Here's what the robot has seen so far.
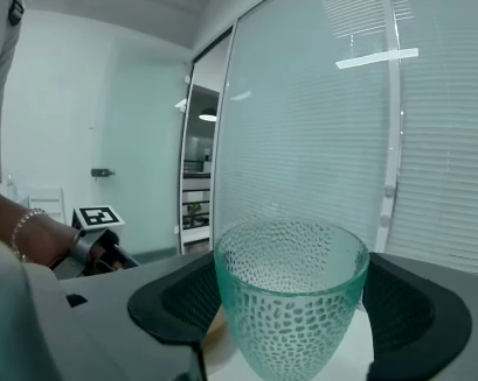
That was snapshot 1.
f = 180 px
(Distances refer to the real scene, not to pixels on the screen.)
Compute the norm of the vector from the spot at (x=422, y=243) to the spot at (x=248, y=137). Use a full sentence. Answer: The estimated distance from the spot at (x=248, y=137) to the spot at (x=422, y=243) is 0.987 m.
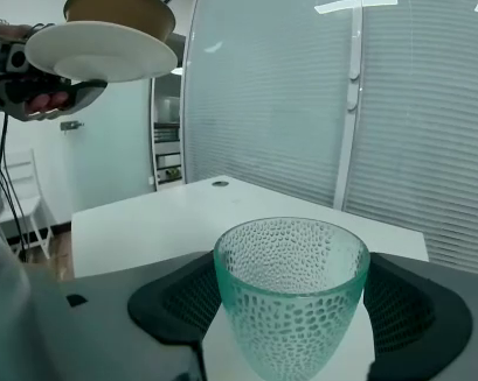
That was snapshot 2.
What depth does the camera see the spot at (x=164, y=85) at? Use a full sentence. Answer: From the viewpoint of this photo, the spot at (x=164, y=85) is 2.826 m away.
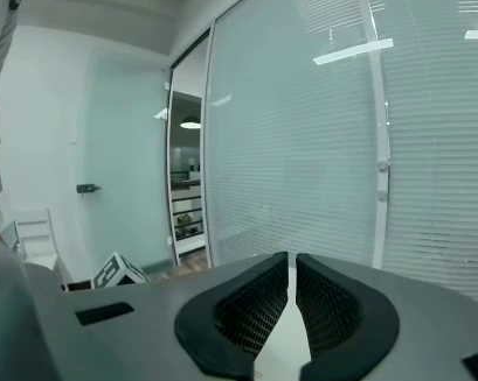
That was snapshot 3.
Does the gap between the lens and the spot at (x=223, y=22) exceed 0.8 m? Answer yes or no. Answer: yes
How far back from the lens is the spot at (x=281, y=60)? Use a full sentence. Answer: The spot at (x=281, y=60) has a depth from the camera of 0.723 m.
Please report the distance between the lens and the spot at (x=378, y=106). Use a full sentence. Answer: From the lens, the spot at (x=378, y=106) is about 0.433 m away.
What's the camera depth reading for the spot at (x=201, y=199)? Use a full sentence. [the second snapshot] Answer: From where the picture was taken, the spot at (x=201, y=199) is about 0.599 m away.
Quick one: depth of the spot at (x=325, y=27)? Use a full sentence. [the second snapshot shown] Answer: In camera coordinates, the spot at (x=325, y=27) has a depth of 0.424 m.
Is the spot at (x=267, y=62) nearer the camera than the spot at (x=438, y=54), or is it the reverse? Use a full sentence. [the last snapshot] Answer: Of the spot at (x=267, y=62) and the spot at (x=438, y=54), nearest the camera position is the spot at (x=438, y=54).
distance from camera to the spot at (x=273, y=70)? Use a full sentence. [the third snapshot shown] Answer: The distance between the lens and the spot at (x=273, y=70) is 0.764 m.
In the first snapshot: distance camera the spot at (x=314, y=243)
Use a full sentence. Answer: The camera sees the spot at (x=314, y=243) at a depth of 0.100 m.
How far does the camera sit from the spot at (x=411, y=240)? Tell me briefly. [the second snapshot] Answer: The spot at (x=411, y=240) is at a depth of 0.282 m.
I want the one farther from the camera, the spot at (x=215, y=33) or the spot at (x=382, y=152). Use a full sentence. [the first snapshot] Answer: Seen from the camera, of the spot at (x=215, y=33) and the spot at (x=382, y=152) the further one is the spot at (x=215, y=33).
